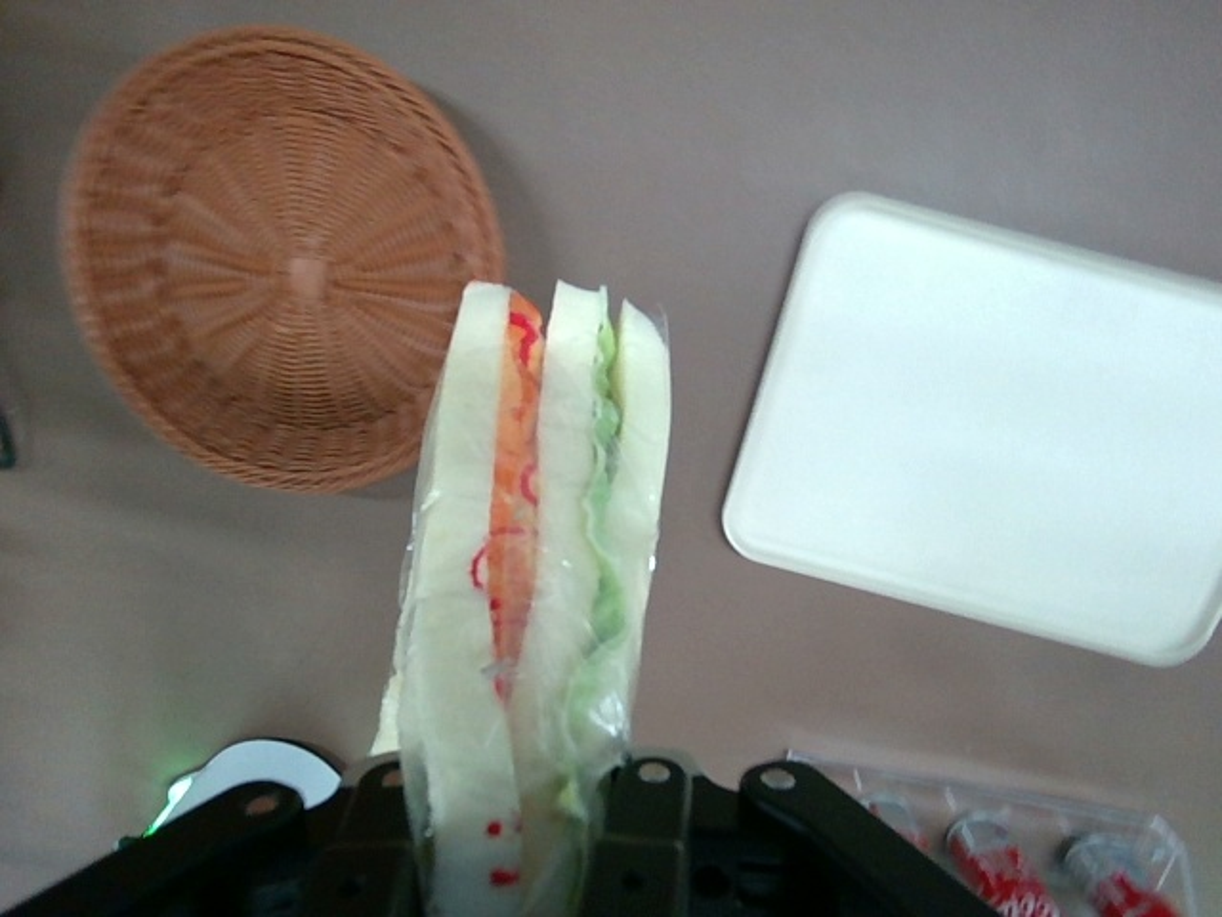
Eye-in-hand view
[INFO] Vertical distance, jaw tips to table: 39.6 centimeters
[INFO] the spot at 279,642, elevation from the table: 0.0 centimeters
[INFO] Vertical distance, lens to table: 53.9 centimeters
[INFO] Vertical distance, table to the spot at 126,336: 4.5 centimeters
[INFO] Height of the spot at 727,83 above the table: 0.0 centimeters
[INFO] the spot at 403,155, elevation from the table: 1.5 centimeters
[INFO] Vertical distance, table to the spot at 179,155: 2.3 centimeters
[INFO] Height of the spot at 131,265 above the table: 3.0 centimeters
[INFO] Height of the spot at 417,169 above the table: 1.5 centimeters
